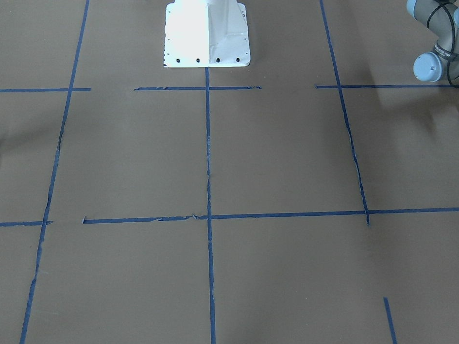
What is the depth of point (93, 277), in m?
0.76
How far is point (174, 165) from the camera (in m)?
0.89
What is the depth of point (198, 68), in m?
1.02
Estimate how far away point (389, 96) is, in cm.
101.4
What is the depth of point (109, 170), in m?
0.87
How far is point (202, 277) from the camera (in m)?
0.78
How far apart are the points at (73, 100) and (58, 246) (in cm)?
42.0
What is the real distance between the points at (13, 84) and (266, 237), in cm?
83.7
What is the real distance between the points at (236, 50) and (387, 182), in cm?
58.9
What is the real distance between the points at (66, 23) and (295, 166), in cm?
85.6
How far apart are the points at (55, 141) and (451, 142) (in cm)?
110.0
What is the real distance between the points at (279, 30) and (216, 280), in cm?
81.5
